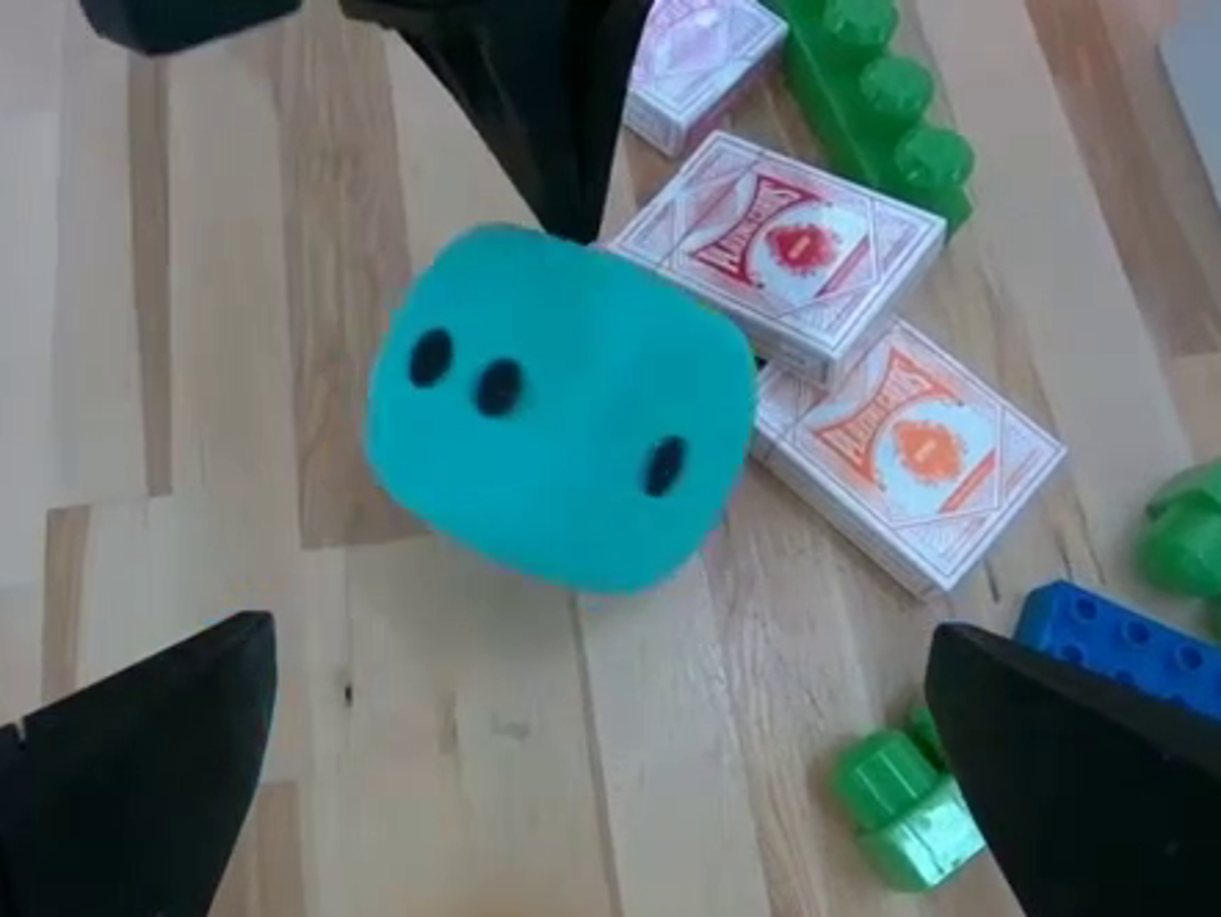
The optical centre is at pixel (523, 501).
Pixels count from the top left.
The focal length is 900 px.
Give me the signed offset of the teal dotted die from the camera along each of the axes x right, y down, z forward, in millimeters.
(9, -28, 221)
